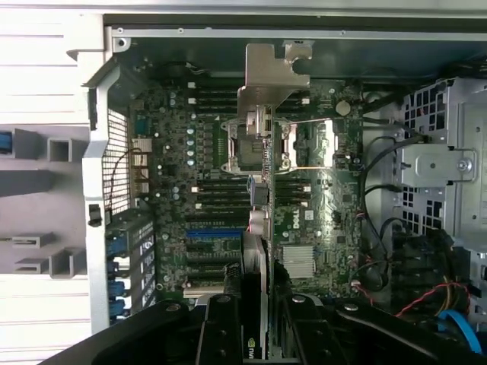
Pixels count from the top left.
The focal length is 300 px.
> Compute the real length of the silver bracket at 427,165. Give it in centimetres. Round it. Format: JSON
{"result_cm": 9}
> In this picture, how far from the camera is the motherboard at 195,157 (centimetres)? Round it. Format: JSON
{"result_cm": 40}
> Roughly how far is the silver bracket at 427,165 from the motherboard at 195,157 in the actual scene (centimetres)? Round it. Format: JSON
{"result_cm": 28}
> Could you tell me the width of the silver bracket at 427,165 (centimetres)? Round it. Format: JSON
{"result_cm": 5}
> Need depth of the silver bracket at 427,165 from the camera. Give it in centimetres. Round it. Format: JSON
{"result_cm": 33}
